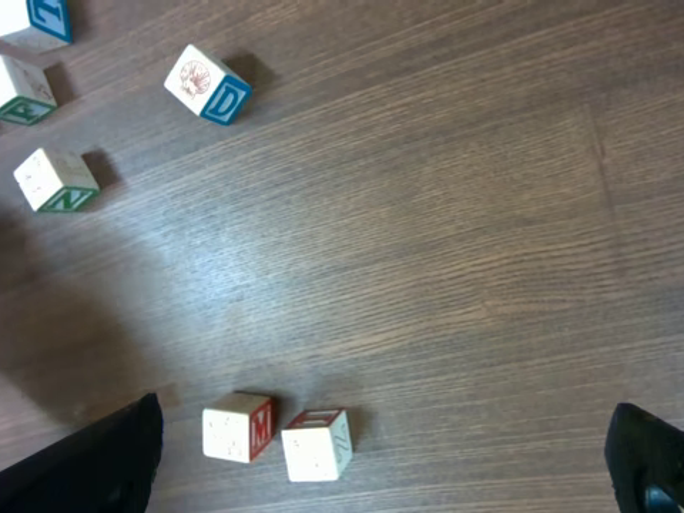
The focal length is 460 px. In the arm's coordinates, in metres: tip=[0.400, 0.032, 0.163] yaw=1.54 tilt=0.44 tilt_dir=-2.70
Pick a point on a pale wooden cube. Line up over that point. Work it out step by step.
Pale wooden cube: pixel (207, 86)
Going straight down, the gripper lands at: (450, 304)
Gap right in the image ≈ -0.137 m
Gap up in the image ≈ 0.124 m
Image right, in the arm's axes = (cos(yaw), sin(yaw)) = (cos(1.54), sin(1.54)) = (0.031, 1.000)
Image up, in the arm's axes = (-sin(yaw), cos(yaw)) = (-1.000, 0.031)
Move = gap right × image right + gap up × image up = -0.137 × (0.031, 1.000) + 0.124 × (-1.000, 0.031) = (-0.128, -0.133) m
Target = tip + move = (0.400, 0.032) + (-0.128, -0.133) = (0.272, -0.101) m
Length of the move = √((-0.128)² + (-0.133)²) = 0.185 m
Lined up already (within 0.02 m)? 0.185 ≥ 0.02, so no
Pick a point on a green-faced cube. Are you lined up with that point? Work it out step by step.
Green-faced cube: pixel (10, 80)
Going straight down, the gripper lands at: (450, 304)
Gap right in the image ≈ -0.281 m
Gap up in the image ≈ 0.138 m
Image right, in the arm's axes = (cos(yaw), sin(yaw)) = (cos(1.54), sin(1.54)) = (0.031, 1.000)
Image up, in the arm's axes = (-sin(yaw), cos(yaw)) = (-1.000, 0.031)
Move = gap right × image right + gap up × image up = -0.281 × (0.031, 1.000) + 0.138 × (-1.000, 0.031) = (-0.147, -0.277) m
Target = tip + move = (0.400, 0.032) + (-0.147, -0.277) = (0.253, -0.245) m
Length of the move = √((-0.147)² + (-0.277)²) = 0.314 m
Lined up (within 0.02 m)? 0.314 ≥ 0.02, so no
